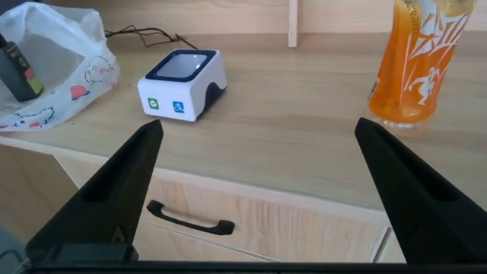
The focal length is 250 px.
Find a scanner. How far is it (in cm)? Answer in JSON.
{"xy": [183, 84], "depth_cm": 33.5}
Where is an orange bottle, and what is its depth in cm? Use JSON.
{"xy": [421, 65], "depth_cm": 23.9}
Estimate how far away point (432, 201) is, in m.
0.07
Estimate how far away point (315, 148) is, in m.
0.29
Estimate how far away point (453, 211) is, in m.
0.07
